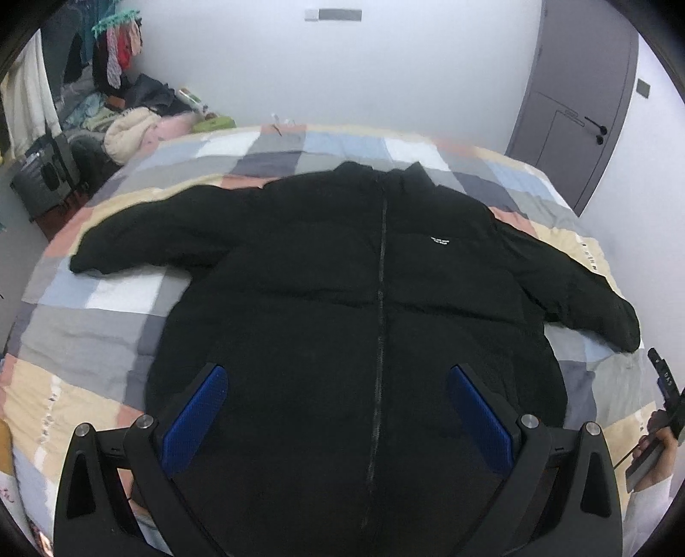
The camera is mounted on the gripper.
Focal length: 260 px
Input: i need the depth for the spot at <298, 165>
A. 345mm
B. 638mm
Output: B.
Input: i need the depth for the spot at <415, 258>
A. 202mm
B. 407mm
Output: B.
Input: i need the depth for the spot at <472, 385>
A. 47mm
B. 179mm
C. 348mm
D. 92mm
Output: D.
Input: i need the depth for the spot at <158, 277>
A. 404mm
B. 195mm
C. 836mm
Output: A.
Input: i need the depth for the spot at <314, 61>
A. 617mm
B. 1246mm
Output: B.
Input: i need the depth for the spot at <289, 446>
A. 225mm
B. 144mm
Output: A.
